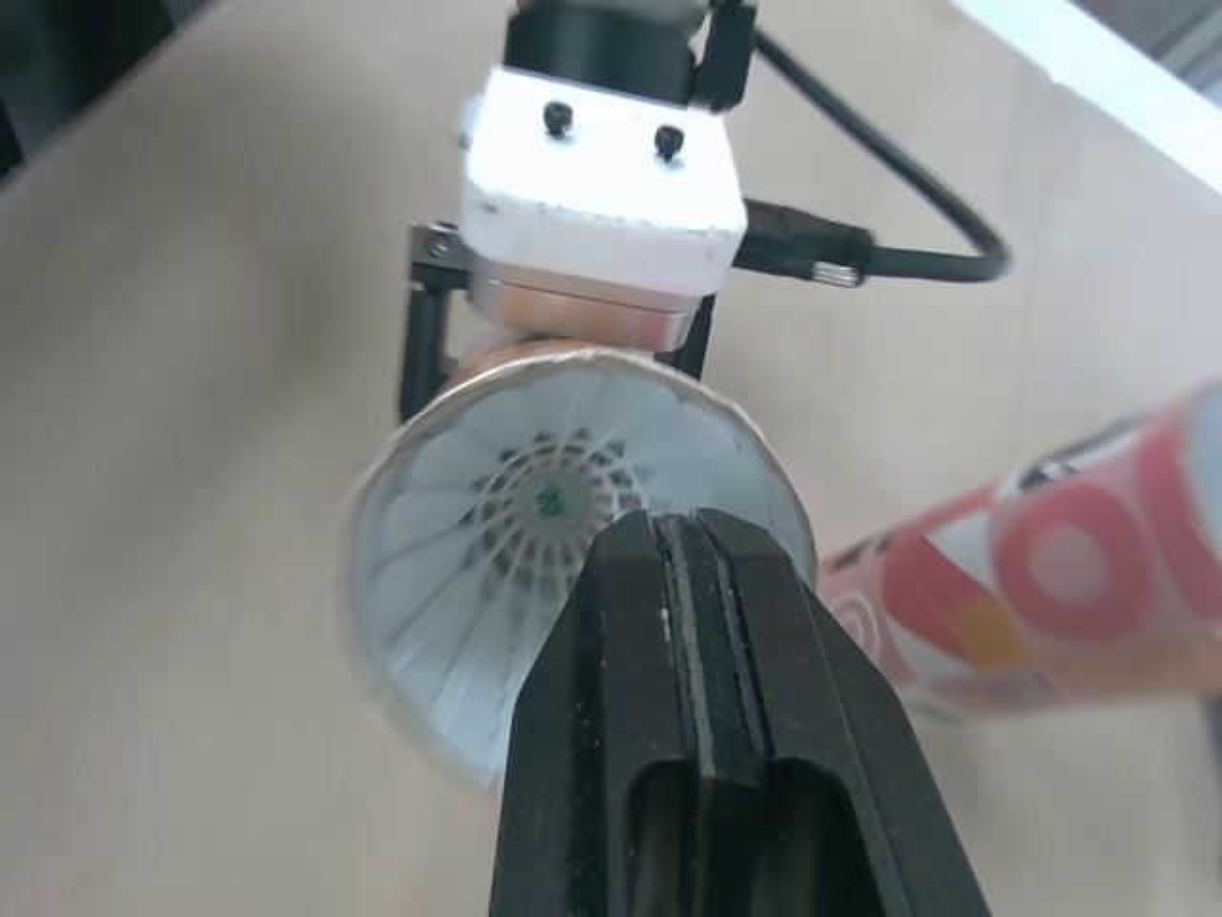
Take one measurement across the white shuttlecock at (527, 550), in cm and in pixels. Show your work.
Physical size ≈ 7.0 cm
Edge pixels: (365, 654), (742, 414)
Size in the image = √((742 - 365)² + (654 - 414)²) = 447 px
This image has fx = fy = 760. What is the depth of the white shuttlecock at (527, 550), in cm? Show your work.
Distance = focal length × physical size / size in the image = 760 × 7.0 / 447 = 11.9 cm
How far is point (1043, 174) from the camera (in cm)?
44.2
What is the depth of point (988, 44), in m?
0.480
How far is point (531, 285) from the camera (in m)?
0.133
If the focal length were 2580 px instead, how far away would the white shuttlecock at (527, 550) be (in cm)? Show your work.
Distance = focal length × physical size / size in the image = 2580 × 7.0 / 447 = 40.4 cm
